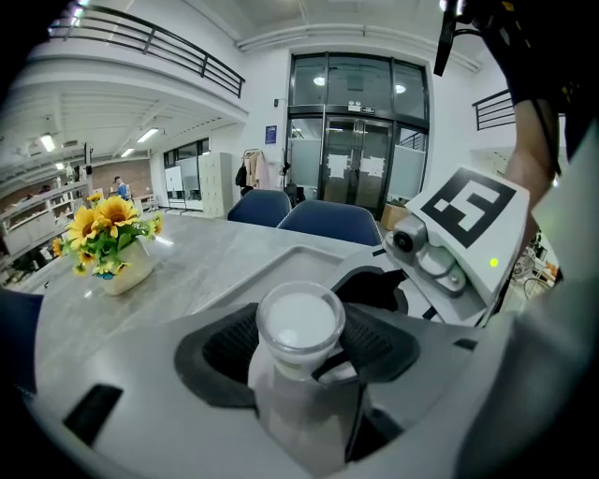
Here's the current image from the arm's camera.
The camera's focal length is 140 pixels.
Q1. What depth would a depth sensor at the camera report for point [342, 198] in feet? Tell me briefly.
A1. From the lens, point [342, 198] is about 11.6 feet away.

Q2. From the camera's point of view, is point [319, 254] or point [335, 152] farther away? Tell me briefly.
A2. When point [335, 152] and point [319, 254] are compared by camera distance, the farther is point [335, 152].

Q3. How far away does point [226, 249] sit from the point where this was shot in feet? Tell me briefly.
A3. The camera sees point [226, 249] at a depth of 1.1 feet.

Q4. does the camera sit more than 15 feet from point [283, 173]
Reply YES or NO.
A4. NO

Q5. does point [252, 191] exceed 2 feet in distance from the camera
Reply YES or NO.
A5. YES

